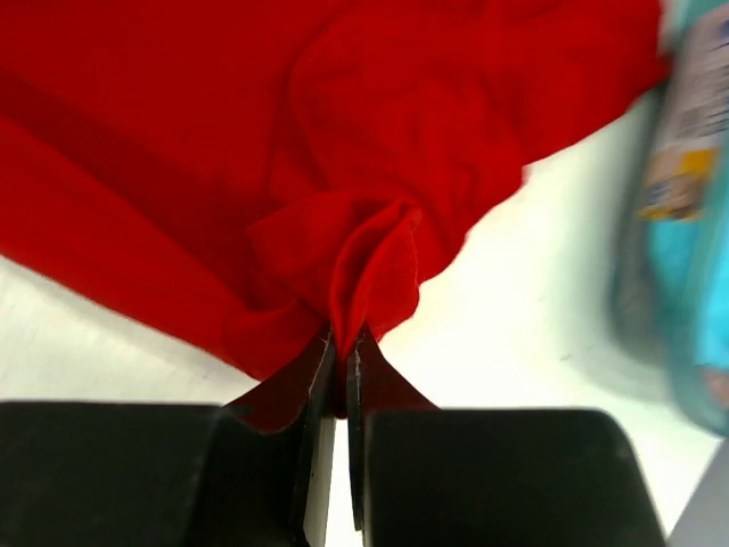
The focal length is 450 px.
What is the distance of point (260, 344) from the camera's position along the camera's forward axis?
0.208m

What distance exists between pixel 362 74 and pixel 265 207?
0.282ft

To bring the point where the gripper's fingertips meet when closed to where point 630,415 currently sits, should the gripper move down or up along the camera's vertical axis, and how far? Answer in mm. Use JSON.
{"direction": "down", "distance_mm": 90}

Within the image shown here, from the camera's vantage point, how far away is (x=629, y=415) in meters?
0.347

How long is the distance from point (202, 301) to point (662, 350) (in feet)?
0.870

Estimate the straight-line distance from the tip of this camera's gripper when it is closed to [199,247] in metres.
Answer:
0.113

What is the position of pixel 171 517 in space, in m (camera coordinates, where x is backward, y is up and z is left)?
(-0.029, -0.016, 0.013)

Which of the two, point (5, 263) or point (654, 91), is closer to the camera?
point (5, 263)

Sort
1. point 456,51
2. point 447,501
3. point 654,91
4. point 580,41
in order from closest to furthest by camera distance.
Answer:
1. point 447,501
2. point 456,51
3. point 580,41
4. point 654,91

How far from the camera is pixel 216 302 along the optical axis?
227 millimetres

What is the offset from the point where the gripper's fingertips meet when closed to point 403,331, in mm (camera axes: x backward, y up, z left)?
(-132, -15, -31)

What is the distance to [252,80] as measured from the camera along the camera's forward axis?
219mm

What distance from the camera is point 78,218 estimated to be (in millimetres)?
209

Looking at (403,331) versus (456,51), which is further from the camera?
(403,331)

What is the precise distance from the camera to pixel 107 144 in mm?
207

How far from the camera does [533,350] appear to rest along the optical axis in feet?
1.021

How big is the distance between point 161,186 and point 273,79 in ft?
0.252

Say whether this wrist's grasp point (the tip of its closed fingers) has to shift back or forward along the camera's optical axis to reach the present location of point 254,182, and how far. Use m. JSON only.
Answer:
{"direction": "forward", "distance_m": 0.076}

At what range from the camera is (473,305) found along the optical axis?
292 mm

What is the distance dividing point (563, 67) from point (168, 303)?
263 mm

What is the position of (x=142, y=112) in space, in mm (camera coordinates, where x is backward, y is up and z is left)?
(-209, 79, 105)

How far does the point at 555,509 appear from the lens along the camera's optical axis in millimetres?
30

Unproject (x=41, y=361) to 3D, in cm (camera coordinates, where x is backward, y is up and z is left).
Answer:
(-22.9, -4.2, 16.8)

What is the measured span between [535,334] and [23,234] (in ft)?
0.991

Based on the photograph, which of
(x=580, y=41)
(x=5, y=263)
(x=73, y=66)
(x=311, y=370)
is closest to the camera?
(x=311, y=370)

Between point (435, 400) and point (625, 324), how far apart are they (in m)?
0.137

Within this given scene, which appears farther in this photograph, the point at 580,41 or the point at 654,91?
the point at 654,91
